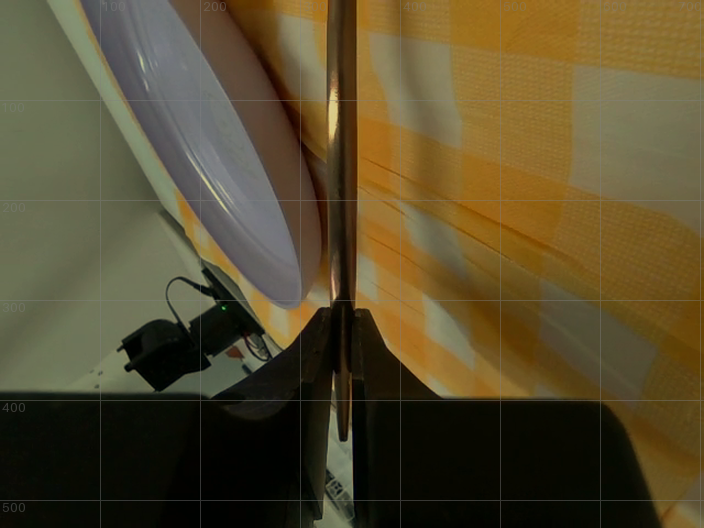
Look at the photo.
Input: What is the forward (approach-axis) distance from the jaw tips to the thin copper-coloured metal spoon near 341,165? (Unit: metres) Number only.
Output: 0.006
